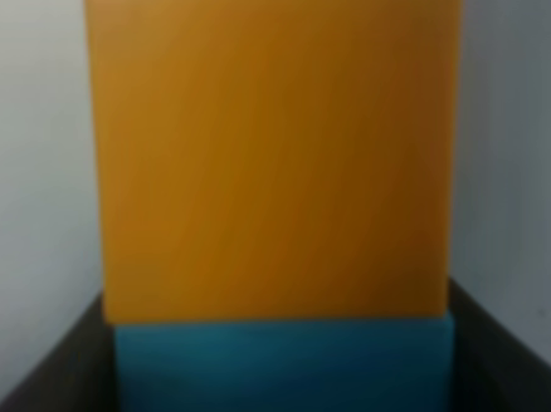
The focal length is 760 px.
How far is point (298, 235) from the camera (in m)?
0.095
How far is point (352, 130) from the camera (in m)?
0.093
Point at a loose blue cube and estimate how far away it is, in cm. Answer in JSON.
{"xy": [282, 366], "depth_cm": 10.1}
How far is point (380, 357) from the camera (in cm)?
10.1
